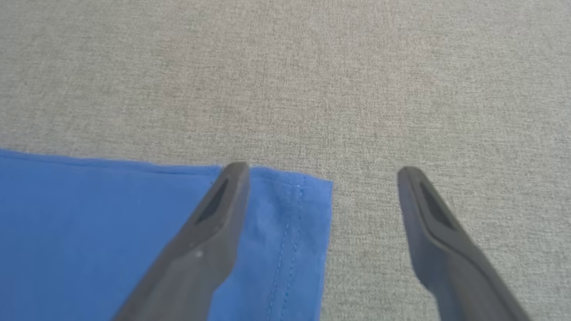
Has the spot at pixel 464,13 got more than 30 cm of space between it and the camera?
no

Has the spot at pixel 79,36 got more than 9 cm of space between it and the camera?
yes

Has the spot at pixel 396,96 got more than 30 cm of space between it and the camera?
no

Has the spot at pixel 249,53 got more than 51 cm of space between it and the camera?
no

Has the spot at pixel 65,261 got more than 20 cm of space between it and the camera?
no

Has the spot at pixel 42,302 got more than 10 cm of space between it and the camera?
yes

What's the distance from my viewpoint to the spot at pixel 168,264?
about 7.4 cm

